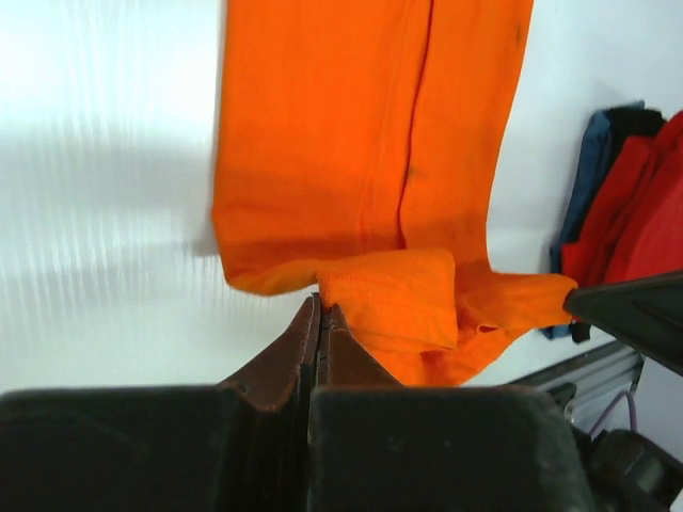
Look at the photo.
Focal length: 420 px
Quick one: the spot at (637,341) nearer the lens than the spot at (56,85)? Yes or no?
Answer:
No
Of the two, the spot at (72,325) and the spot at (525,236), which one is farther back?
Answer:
The spot at (525,236)
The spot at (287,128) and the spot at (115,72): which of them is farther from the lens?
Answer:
The spot at (287,128)
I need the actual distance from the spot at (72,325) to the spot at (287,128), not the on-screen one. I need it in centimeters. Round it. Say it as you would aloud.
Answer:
Fifteen centimetres
